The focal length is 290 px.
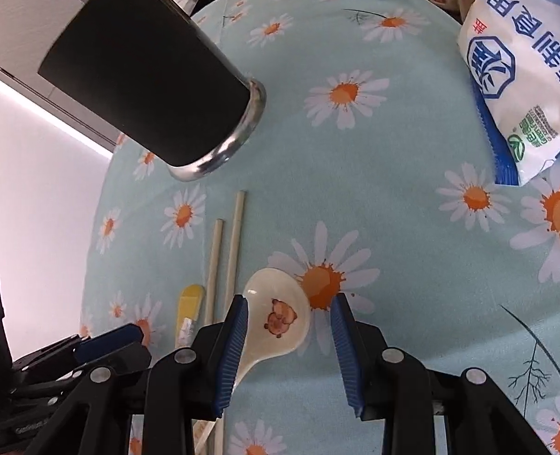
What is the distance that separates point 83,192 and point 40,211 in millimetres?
304

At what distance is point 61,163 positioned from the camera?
1.22 metres

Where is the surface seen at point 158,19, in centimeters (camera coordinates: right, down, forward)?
(-8.0, -13.5, 13.8)

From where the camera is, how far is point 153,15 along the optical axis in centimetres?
13.4

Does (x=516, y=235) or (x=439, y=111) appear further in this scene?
(x=439, y=111)

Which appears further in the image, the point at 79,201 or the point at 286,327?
the point at 79,201

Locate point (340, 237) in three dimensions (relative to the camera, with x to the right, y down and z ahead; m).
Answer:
(0.031, 0.005, 0.147)

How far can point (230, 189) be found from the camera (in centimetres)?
20.6

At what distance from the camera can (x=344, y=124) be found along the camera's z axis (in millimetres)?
173

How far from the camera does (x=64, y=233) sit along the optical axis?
3.865 feet

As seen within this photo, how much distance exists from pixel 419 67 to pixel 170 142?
0.631ft

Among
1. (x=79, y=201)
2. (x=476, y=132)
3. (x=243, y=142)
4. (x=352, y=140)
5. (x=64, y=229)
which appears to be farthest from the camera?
(x=79, y=201)

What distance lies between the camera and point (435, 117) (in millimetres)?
141

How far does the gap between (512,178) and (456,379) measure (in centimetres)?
10.2

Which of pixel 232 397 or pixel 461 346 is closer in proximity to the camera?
pixel 461 346

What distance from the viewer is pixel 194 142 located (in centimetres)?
21.0

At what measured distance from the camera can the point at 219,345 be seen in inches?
3.43

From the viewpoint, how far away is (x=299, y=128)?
0.633ft

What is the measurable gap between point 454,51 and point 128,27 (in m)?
0.22

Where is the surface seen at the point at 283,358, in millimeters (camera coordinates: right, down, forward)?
(2, 68, 138)

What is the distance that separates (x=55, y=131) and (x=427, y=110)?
1.79m

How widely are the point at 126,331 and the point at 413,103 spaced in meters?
0.25

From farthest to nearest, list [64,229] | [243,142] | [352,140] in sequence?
[64,229]
[243,142]
[352,140]
